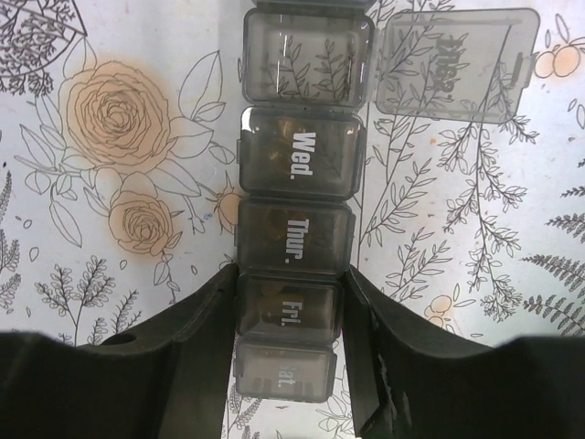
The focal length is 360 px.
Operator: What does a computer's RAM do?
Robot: It temporarily holds data in use.
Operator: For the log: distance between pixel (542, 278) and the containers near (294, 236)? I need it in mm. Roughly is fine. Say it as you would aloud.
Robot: one hundred seventeen millimetres
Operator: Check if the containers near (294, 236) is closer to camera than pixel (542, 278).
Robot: yes
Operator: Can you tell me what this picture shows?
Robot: A black two-fingered gripper is at a grey see-through weekly pill organizer, which has one lid open and lies on a surface printed with flowers and leaves.
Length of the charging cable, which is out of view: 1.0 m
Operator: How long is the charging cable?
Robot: The charging cable is 1.0 m long.
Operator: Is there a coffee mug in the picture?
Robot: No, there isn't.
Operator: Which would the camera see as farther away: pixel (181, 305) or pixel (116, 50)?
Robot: pixel (116, 50)
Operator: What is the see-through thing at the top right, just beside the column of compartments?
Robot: It is an open lid of the pill organizer.
